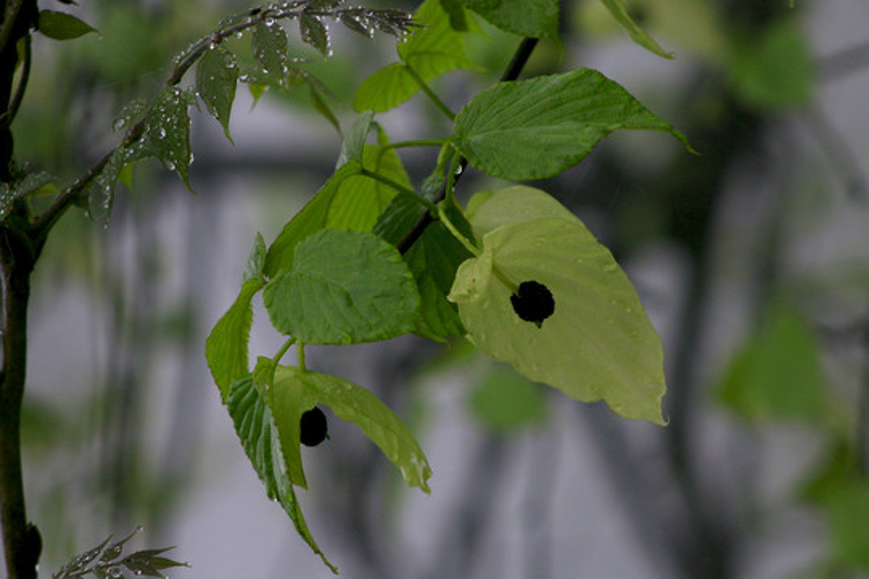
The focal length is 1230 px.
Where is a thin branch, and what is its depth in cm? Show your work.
Position in the image: (464, 163)
Endpoints: (403, 253), (533, 39)
Apparent size = sqrt((533 - 403)**2 + (253 - 39)**2) = 250 px
Real size ~ 11.1 cm
Depth = focal length * real size / apparent size = 1230 * 11.1 / 250 = 54.6 cm
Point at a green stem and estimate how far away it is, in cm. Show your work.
Position in the image: (399, 188)
Endpoints: (361, 169), (436, 208)
Apparent size = sqrt((436 - 361)**2 + (208 - 169)**2) = 85 px
Real size ~ 3.4 cm
Depth = focal length * real size / apparent size = 1230 * 3.4 / 85 = 49.2 cm
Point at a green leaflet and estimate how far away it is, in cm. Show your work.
Position in the image: (546, 123)
Endpoints: (454, 140), (668, 123)
Apparent size = sqrt((668 - 454)**2 + (140 - 123)**2) = 215 px
Real size ~ 7.8 cm
Depth = focal length * real size / apparent size = 1230 * 7.8 / 215 = 44.6 cm
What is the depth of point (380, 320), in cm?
43.0
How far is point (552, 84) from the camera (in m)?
0.451
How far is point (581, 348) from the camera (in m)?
0.503
